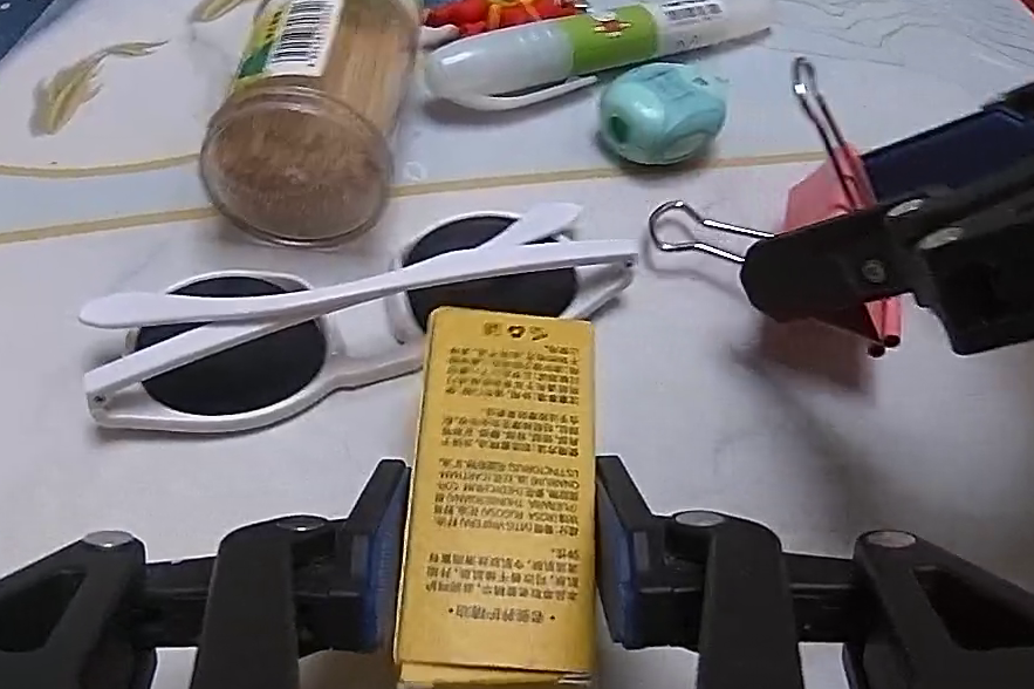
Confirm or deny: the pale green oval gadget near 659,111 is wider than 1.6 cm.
Yes
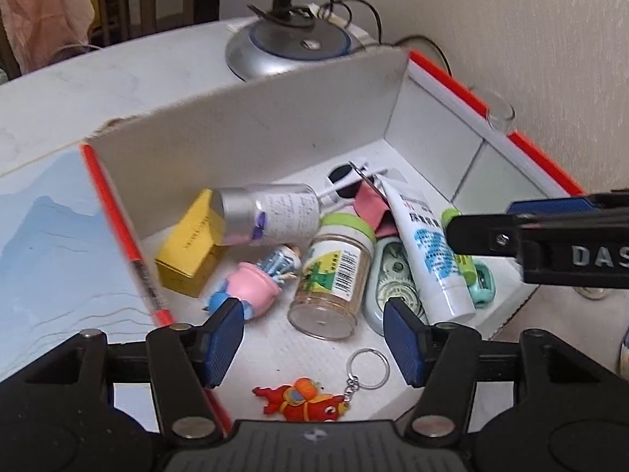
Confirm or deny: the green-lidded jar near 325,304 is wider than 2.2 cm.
Yes
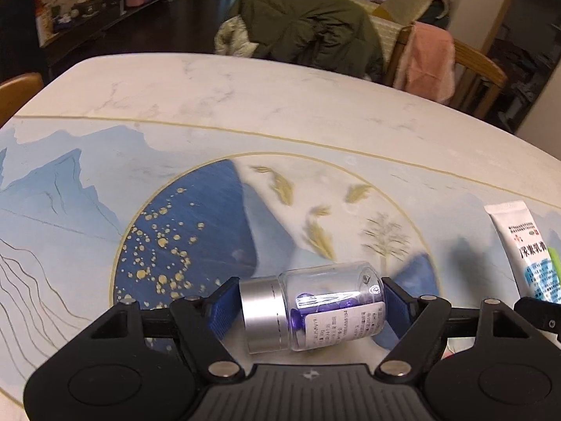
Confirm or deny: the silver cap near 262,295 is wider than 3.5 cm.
No
